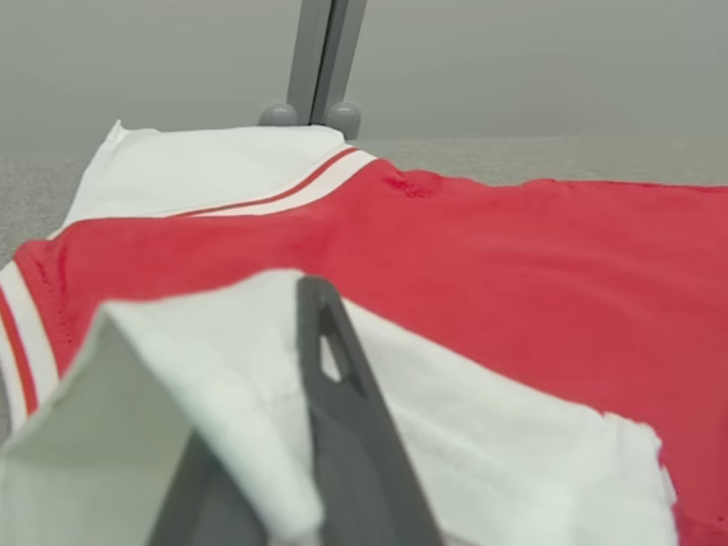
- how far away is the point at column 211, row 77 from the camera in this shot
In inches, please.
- ~22.8 in
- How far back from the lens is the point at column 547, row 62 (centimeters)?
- ~70.7 cm
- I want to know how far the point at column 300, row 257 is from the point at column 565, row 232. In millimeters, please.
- ~134 mm
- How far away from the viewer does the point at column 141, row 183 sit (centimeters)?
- ~28.6 cm
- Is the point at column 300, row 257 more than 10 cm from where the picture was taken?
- Yes
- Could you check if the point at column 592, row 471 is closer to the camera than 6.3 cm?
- No
